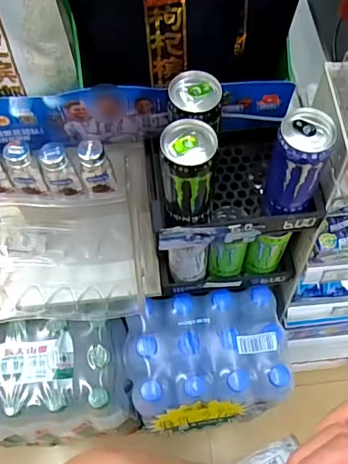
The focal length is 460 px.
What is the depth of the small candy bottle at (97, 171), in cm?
57.2
